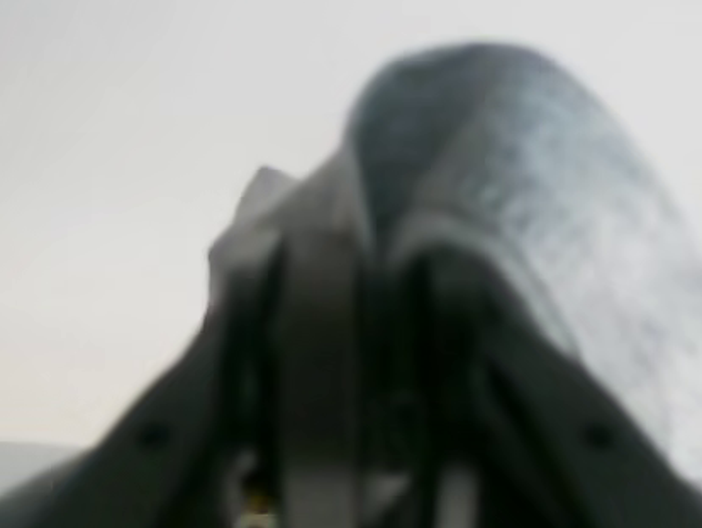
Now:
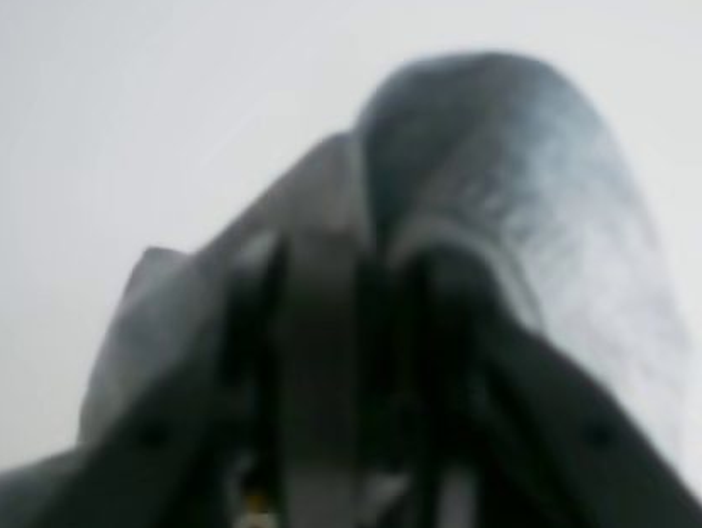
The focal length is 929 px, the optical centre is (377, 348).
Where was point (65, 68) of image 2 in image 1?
out of view
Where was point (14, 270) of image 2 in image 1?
out of view
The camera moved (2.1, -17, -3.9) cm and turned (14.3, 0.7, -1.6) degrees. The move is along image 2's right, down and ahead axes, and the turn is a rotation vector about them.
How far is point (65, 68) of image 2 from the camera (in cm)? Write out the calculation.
Match in image 1: out of view, so can't triangulate
Estimated depth ~ 38.9 cm
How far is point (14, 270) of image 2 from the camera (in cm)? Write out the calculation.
Match in image 1: out of view, so can't triangulate
Estimated depth ~ 41.4 cm
